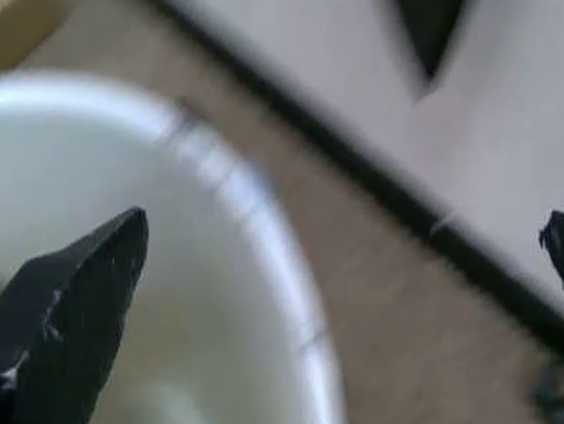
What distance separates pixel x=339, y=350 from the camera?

Approx. 17.9in.

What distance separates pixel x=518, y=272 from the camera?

Approx. 18.3in.

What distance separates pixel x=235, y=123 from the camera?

Approx. 21.1in.

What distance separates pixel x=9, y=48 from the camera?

Approx. 21.8in.

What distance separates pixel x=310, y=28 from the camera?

Approx. 19.0in.

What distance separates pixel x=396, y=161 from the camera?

Approx. 19.7in.

